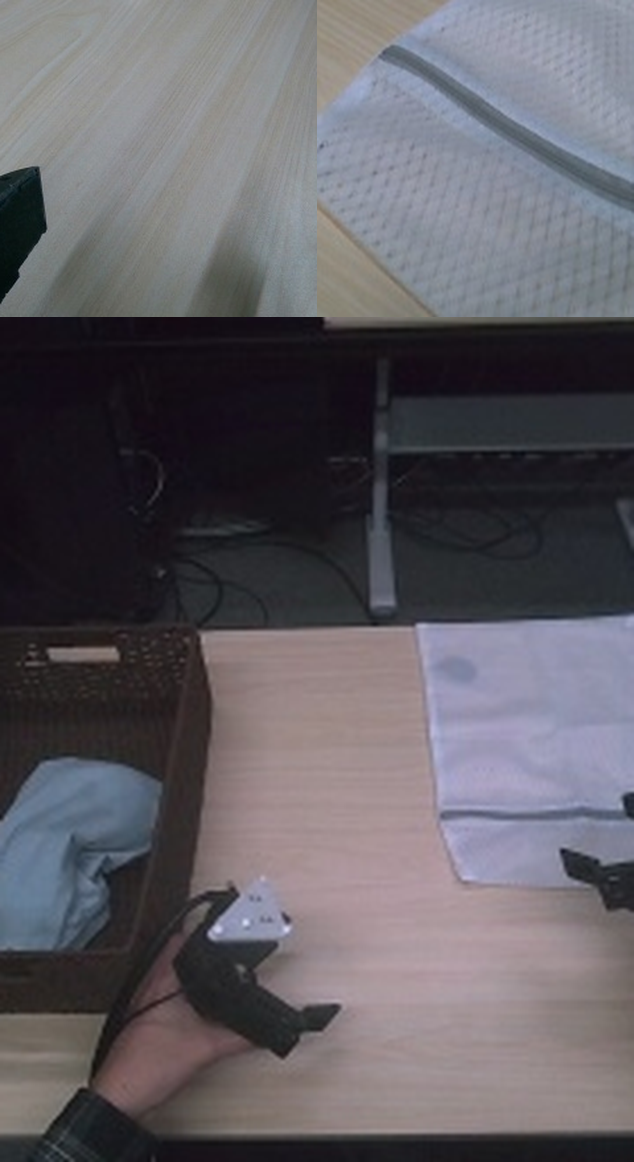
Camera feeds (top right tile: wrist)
- distance from the surface at (374,119) to the grey zipper @ (540,146)?
- 7.5 cm
- distance the surface at (431,127) and the surface at (553,55)
- 7.8 cm
- Distance between the surface at (347,254) and the surface at (399,177) please
- 3.8 cm
- Which of these two is further from the camera: the surface at (347,254), the grey zipper @ (540,146)?
- the grey zipper @ (540,146)
